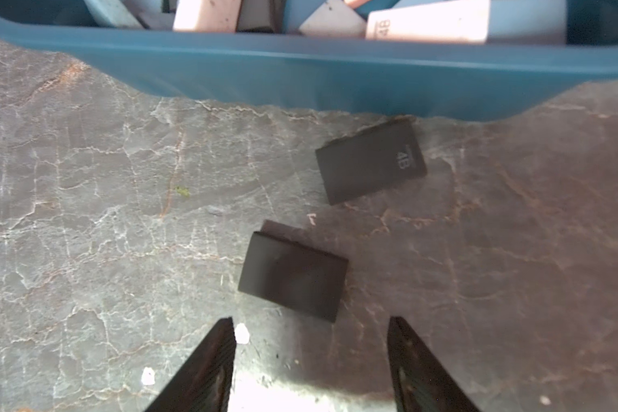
Compute the norm of the vector from the blue eraser located at (529, 19) to the pale pink eraser located at (451, 21). Use centimetres. Roughly is fine.
Answer: 4
Range to the dark eraser located at (364, 162)? Use centimetres. Roughly is fine.
Answer: 12
I'd like the distance from the camera to the blue eraser located at (529, 19). Use centimetres. Roughly is fine.
Answer: 11
Can u tell how long the dark eraser located at (364, 162) is
Use centimetres. Roughly is fine.
Answer: 4
